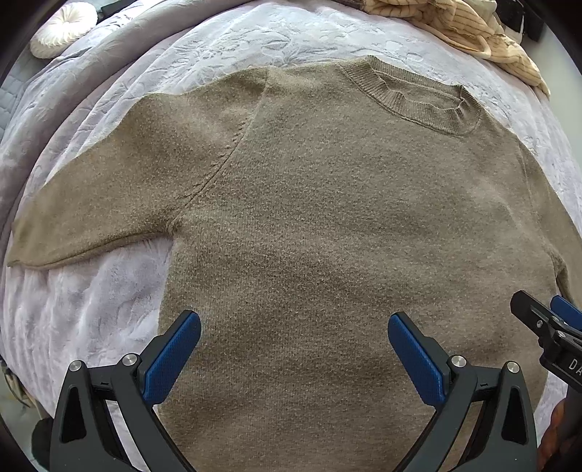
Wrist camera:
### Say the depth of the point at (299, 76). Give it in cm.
31.1

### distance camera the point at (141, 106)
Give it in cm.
26.5

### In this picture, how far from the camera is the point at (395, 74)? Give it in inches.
12.1

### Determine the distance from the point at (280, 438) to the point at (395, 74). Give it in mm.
620

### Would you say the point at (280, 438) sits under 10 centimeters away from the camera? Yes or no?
No

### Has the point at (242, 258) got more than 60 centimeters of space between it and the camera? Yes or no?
No

